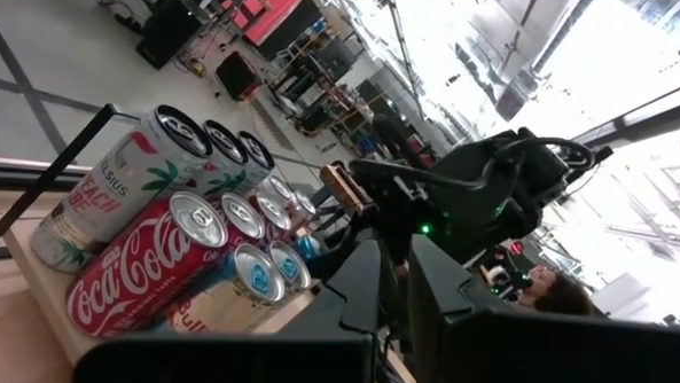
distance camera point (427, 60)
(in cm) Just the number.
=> 477.1
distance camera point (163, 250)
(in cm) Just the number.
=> 26.7
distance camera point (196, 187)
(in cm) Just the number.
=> 33.3
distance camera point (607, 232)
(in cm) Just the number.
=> 418.9
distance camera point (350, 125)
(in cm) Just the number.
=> 508.1
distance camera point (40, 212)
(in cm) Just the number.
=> 36.9
